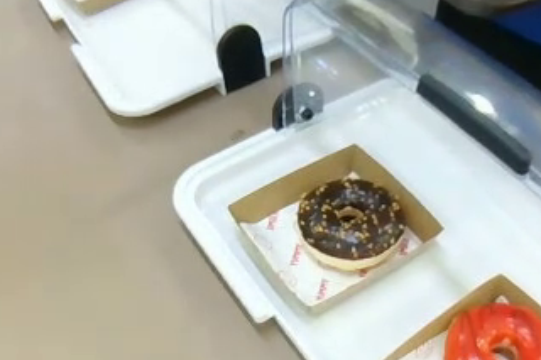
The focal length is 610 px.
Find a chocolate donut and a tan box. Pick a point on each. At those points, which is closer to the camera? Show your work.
Chocolate donut: at (352, 225), depth ≈ 52.0 cm
Tan box: at (100, 2), depth ≈ 78.3 cm
Compare the depths: 52.0 < 78.3
Answer: chocolate donut
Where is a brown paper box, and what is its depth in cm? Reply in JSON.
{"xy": [284, 191], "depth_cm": 55.5}
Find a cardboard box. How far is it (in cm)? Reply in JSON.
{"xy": [315, 286], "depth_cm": 50.9}
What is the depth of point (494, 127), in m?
0.356
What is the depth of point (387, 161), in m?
0.597
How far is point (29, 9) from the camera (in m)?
0.831
